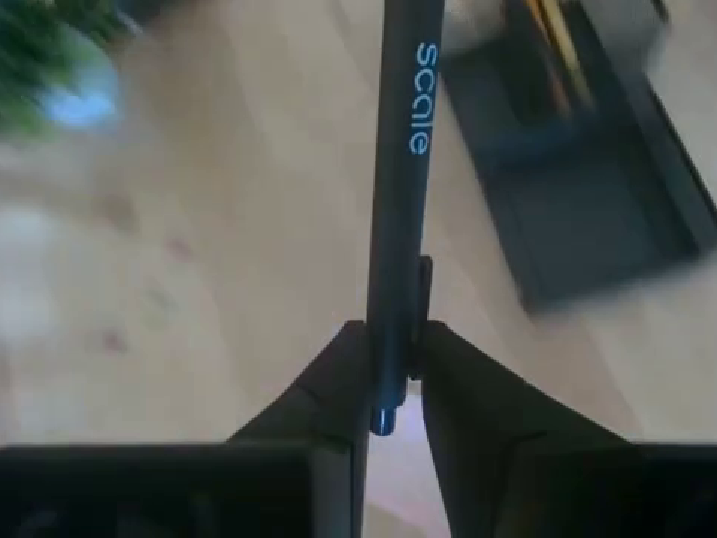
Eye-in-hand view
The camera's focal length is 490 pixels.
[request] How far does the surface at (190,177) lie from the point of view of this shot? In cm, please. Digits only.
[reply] 43.3
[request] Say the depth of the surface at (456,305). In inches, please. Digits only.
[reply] 13.0
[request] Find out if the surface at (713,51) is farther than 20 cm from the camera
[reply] Yes
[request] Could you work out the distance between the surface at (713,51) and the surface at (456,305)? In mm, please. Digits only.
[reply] 227
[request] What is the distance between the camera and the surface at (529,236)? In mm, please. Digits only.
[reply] 318
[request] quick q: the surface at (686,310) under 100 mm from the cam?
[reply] No
